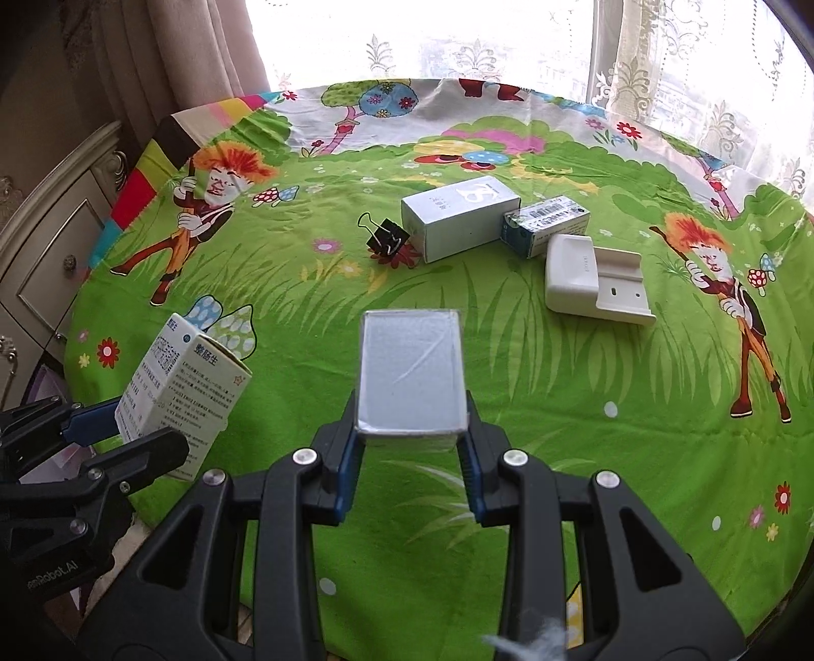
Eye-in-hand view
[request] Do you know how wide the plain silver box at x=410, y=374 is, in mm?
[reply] about 32 mm
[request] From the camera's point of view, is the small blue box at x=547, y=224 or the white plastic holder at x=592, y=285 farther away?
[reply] the small blue box
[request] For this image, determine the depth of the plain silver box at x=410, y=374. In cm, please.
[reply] about 10 cm
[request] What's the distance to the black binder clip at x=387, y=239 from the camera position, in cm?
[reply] about 22 cm
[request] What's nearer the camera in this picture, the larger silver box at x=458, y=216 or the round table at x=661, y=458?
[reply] the round table
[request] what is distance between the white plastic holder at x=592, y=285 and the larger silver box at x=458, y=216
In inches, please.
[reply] about 4 in
